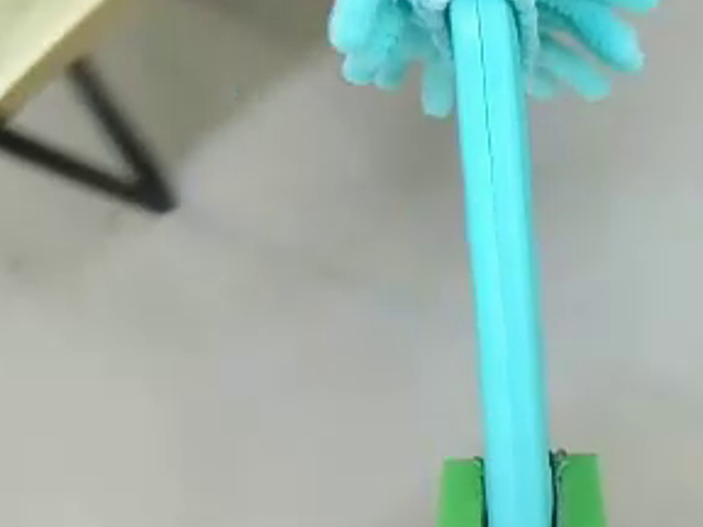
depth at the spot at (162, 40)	0.447 m
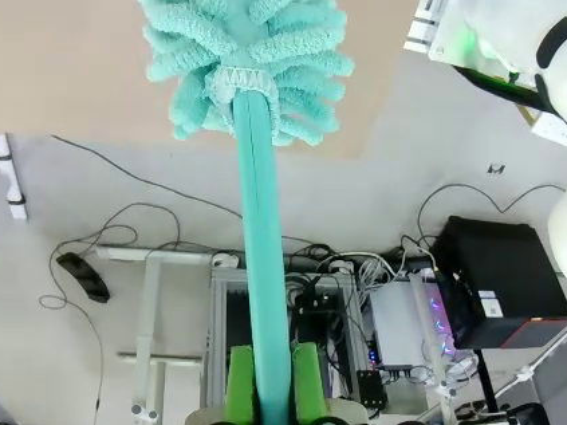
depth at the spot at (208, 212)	1.810 m
